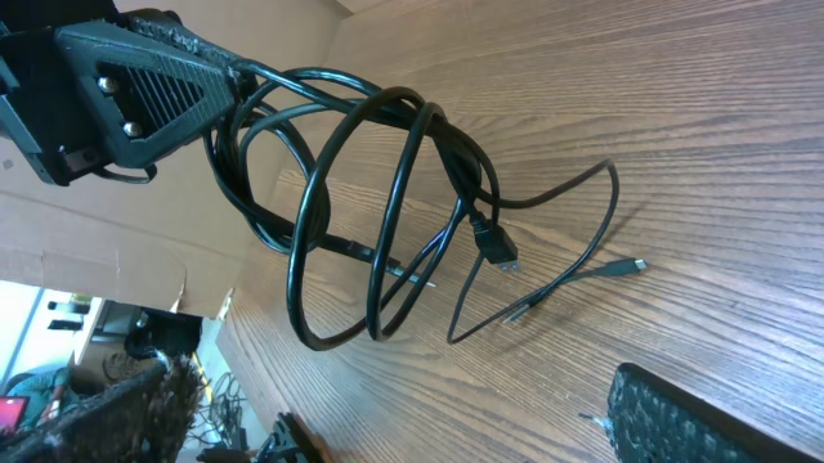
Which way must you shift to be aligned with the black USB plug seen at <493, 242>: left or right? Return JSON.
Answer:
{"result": "right"}
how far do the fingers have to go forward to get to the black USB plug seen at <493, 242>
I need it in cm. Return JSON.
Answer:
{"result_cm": 9.9}
